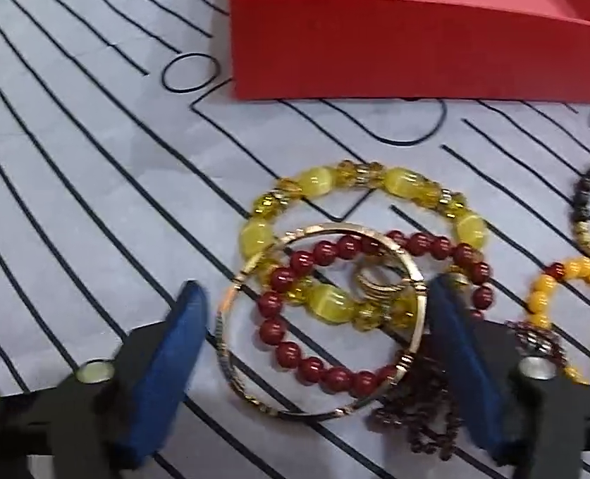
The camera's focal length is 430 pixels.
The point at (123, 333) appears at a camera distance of 12.3 centimetres.
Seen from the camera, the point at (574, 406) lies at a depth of 6.3 centimetres.
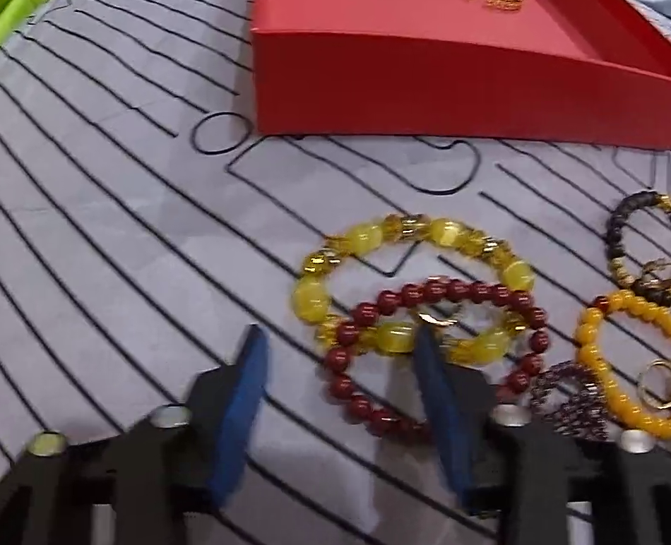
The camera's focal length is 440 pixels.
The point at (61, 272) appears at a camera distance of 13.2 centimetres.
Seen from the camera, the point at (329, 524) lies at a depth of 10.7 centimetres.
